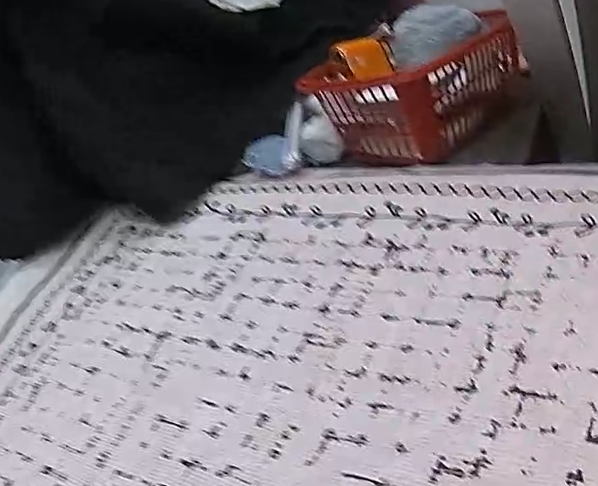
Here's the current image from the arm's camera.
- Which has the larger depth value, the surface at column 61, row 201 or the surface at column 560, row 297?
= surface at column 61, row 201
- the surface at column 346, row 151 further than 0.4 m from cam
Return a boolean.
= True
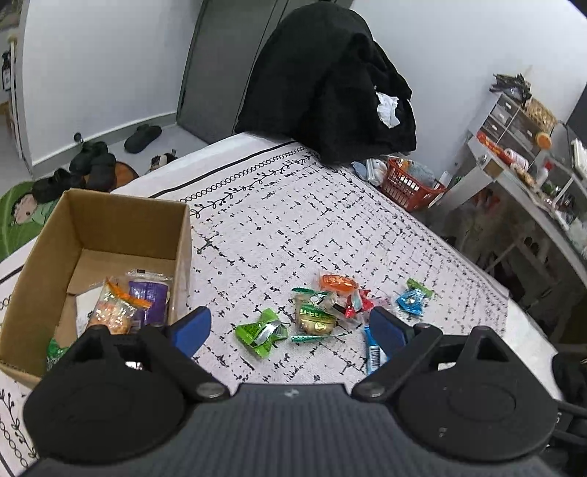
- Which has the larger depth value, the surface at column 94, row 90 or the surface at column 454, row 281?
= surface at column 94, row 90
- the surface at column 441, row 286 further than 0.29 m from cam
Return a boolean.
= True
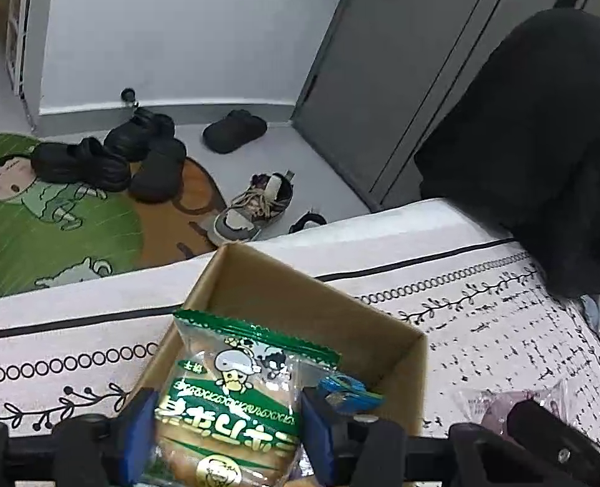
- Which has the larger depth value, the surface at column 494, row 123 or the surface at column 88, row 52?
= surface at column 88, row 52
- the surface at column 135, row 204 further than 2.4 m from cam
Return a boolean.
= False
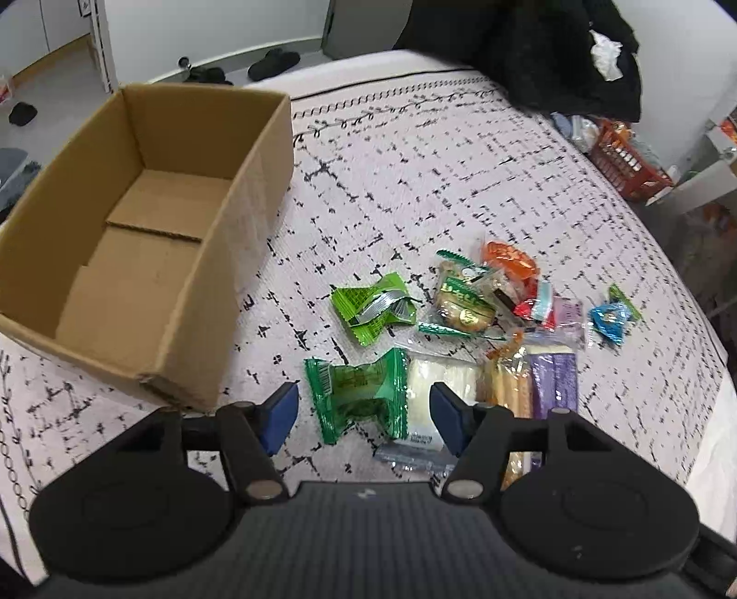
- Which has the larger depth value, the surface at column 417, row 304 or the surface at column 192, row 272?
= surface at column 417, row 304
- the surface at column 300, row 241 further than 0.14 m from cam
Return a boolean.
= True
